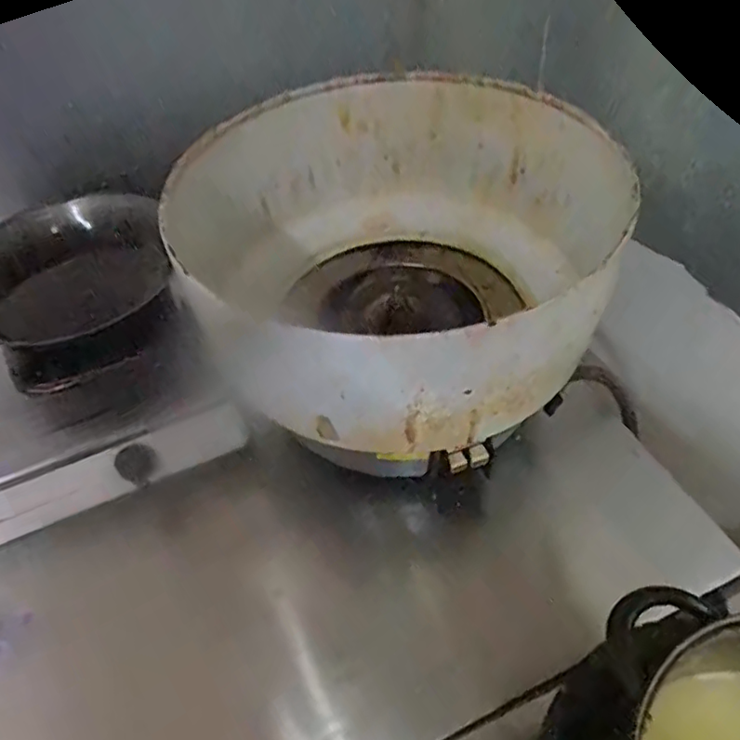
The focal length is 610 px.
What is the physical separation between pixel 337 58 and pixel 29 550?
71.2 cm

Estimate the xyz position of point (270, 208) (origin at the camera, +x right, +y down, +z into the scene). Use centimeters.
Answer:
(-13.9, -22.7, 85.3)

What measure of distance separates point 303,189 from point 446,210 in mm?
208

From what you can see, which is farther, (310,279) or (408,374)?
(310,279)

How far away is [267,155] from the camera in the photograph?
794 mm

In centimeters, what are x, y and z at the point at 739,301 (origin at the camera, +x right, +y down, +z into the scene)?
(50.7, -9.4, 83.3)

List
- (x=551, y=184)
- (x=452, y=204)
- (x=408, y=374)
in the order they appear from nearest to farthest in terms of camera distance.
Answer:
1. (x=408, y=374)
2. (x=551, y=184)
3. (x=452, y=204)

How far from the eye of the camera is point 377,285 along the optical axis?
0.856 m

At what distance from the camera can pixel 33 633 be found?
0.696 metres

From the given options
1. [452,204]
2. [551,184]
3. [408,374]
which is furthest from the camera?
[452,204]

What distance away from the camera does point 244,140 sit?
2.428ft

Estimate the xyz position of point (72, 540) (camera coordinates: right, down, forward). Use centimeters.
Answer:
(-35.8, 20.6, 73.1)

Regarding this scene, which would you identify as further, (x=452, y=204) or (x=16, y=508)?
(x=452, y=204)

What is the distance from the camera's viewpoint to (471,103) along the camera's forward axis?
0.813 meters

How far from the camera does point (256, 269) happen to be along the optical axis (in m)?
0.896

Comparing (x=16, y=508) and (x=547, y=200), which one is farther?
(x=547, y=200)

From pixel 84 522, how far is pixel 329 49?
0.653 meters

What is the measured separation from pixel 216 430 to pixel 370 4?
0.557 m

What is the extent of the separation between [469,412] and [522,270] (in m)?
0.342

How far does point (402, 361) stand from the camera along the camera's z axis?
1.581 ft

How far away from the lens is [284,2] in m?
0.649

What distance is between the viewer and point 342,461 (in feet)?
2.143

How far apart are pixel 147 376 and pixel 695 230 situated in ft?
2.492
